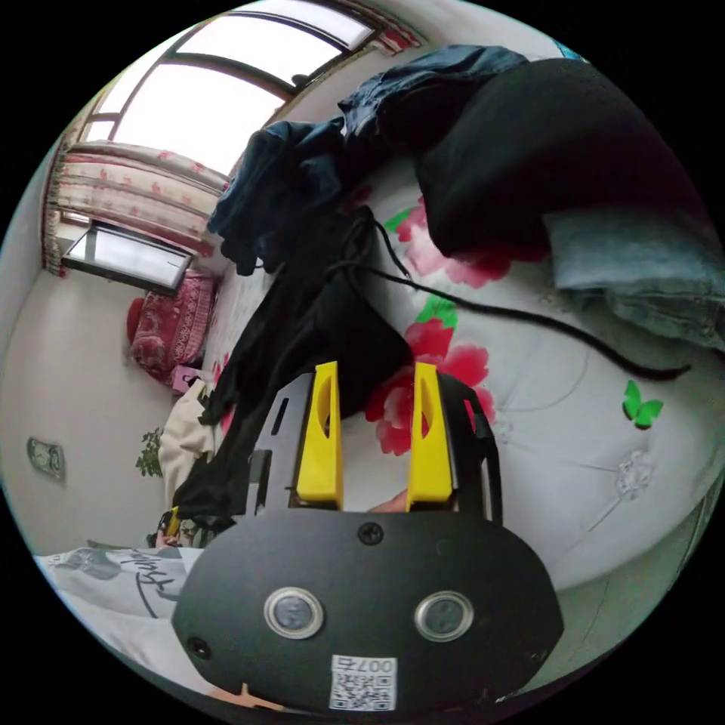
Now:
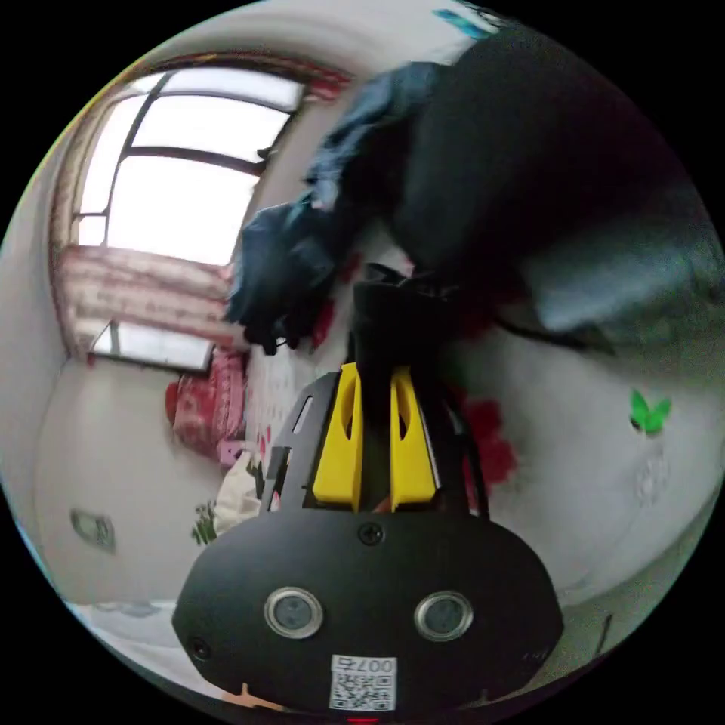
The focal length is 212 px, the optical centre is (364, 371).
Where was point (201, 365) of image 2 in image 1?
[171, 282]
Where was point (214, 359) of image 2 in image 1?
[186, 279]
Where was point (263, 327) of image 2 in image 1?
[243, 242]
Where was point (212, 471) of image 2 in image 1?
[163, 396]
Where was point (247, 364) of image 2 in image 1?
[218, 288]
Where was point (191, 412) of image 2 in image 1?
[151, 333]
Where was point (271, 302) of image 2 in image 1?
[261, 214]
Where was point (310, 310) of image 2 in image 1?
[300, 233]
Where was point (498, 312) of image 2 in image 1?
[509, 264]
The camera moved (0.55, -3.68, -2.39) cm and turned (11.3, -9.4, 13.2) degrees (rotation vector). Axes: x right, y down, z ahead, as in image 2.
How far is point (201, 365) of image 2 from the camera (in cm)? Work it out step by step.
In image 1: (171, 282)
Lens distortion: too large to triangulate
Estimated depth ≈ 157.1 cm
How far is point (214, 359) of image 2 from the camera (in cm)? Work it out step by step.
In image 1: (186, 279)
Lens distortion: too large to triangulate
Estimated depth ≈ 170.5 cm
